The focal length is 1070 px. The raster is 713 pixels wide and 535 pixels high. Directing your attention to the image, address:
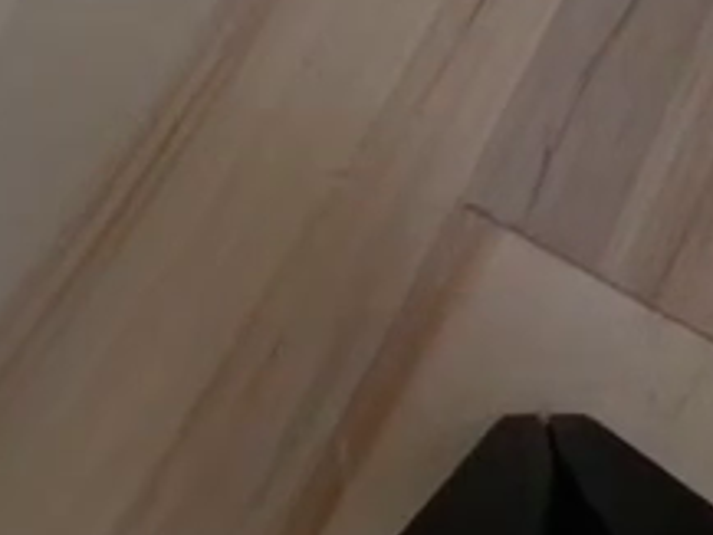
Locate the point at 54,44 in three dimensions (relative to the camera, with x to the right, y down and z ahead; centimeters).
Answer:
(-2.7, -2.0, 10.1)

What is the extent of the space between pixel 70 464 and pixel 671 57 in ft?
0.231

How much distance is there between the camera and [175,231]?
10.3 centimetres

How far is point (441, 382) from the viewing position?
0.341ft

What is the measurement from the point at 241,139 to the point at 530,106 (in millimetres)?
28

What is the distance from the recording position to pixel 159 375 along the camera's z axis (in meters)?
0.103

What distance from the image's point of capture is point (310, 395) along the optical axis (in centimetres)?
10.4

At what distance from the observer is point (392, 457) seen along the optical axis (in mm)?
104

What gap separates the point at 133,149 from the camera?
102mm

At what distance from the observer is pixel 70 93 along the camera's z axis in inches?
3.97

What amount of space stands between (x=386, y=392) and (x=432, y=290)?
11 millimetres

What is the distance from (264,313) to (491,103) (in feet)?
0.098

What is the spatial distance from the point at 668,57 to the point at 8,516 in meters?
0.078

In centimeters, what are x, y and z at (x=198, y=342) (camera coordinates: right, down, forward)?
(-1.5, 0.7, 10.3)

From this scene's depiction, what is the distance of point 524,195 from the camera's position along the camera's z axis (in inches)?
4.06

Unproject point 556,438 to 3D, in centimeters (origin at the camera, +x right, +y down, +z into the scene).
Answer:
(1.8, 1.5, 9.5)

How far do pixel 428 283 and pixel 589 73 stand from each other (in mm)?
26

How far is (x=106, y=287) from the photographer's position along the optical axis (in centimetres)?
10.2
